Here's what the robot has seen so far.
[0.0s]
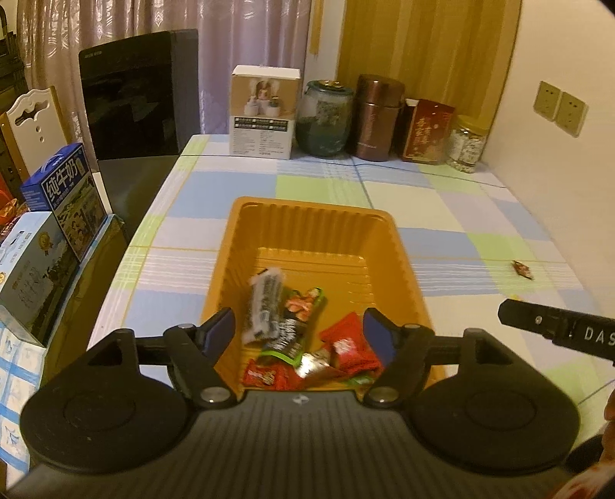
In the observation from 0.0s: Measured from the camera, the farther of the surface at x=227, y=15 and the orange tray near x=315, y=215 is the surface at x=227, y=15.
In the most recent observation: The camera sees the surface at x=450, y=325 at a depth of 32.5 centimeters.
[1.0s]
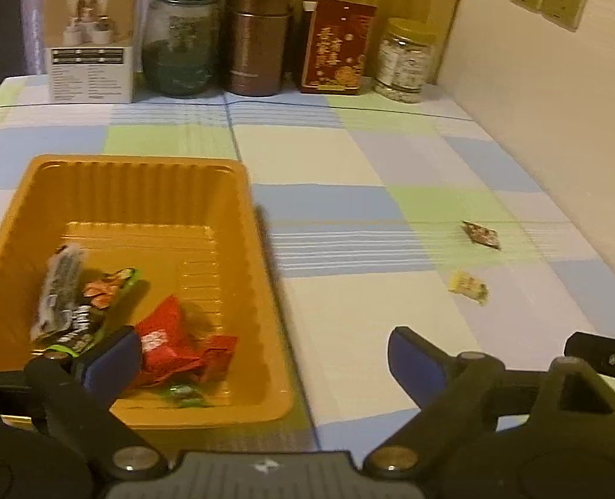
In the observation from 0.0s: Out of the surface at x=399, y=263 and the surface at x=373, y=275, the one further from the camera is the surface at x=373, y=275.
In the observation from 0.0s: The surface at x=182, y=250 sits 37.6 centimeters from the camera.
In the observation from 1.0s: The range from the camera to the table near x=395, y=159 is 60.9 centimeters.
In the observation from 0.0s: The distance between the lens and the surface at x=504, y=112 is 62.2 centimeters.
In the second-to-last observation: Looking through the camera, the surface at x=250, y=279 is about 33.5 centimeters away.
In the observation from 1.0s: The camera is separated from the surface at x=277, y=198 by 49.6 centimeters.
